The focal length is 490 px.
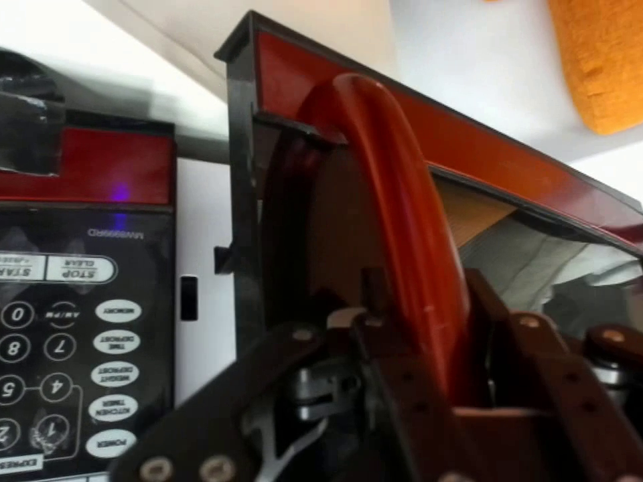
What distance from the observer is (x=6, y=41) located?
231mm

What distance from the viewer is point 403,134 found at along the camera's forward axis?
16.6 centimetres

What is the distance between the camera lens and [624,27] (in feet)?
2.19

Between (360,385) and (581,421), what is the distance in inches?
2.01

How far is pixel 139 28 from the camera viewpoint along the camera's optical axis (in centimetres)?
23.4

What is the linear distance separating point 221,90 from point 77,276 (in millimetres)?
123

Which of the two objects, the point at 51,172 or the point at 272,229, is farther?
the point at 51,172

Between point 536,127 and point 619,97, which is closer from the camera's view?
point 619,97

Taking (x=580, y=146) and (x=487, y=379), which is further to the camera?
(x=580, y=146)

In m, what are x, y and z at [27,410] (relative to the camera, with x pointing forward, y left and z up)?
(0.231, 0.135, -0.078)

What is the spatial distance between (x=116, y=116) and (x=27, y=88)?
44mm

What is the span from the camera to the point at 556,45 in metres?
0.76

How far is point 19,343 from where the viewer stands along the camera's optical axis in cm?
23.9

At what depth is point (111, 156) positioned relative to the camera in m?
0.28

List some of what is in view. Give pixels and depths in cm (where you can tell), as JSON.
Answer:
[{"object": "curved red handle", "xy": [400, 220], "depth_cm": 14.8}, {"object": "keypad panel", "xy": [42, 322], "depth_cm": 24.4}, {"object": "microwave door", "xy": [504, 181]}]

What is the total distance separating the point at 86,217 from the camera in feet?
0.86

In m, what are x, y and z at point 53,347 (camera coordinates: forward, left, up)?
(0.242, 0.129, -0.051)

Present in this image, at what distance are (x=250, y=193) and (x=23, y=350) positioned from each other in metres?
0.14
